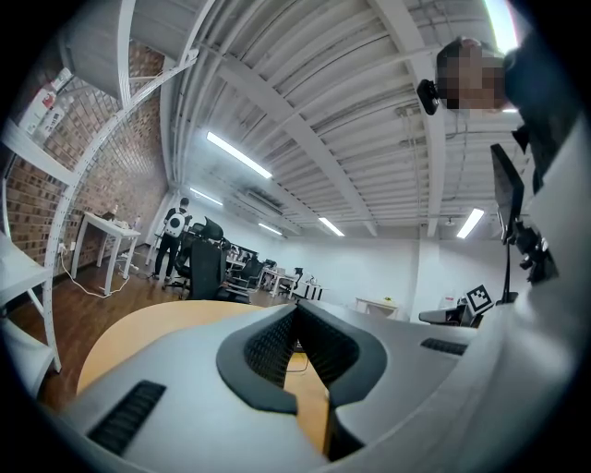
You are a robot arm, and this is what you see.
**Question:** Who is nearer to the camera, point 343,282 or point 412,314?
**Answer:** point 412,314

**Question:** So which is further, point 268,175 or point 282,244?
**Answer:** point 282,244

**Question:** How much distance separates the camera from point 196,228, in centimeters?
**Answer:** about 192cm

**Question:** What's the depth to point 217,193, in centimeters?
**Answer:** about 401cm

